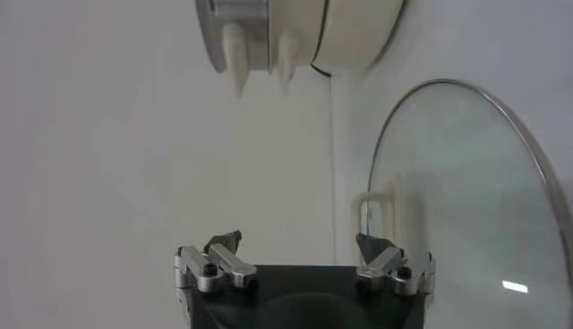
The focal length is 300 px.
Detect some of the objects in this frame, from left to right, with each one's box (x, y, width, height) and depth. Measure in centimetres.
1. white wall hook: [351, 175, 54, 90]; 34.7 cm
2. glass pot lid: [367, 80, 206, 249]; 21.0 cm

